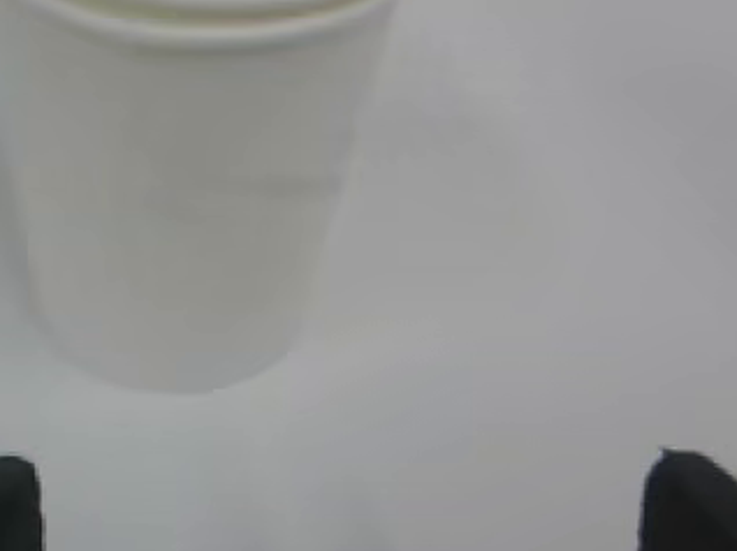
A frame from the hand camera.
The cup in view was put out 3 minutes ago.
Operator: Where along the depth axis is pixel <550, 276>, counting from the camera? Use a full sentence.
Robot: The depth of pixel <550, 276> is 247 mm.
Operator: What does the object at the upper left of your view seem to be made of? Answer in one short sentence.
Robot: It seems to be made of paper.
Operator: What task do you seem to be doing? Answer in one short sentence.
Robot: I seem to be reaching toward a cup, perhaps to pick it up, or I may have just put it down.
Operator: What is the depth value of pixel <89, 190>? Use a full sentence.
Robot: In camera coordinates, pixel <89, 190> has a depth of 174 mm.
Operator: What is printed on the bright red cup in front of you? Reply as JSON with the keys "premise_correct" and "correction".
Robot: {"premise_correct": false, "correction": "The cup is plain white or pale grey, not bright red, and no print can be seen on it."}
Operator: Pixel <517, 179> and the cup at <181, 70>: which of them is farther from the lens? Use a full sentence.
Robot: Depth comparison of pixel <517, 179> and the cup at <181, 70>: the farther is pixel <517, 179>.
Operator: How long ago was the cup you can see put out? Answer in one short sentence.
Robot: It was put out 3 minutes ago.
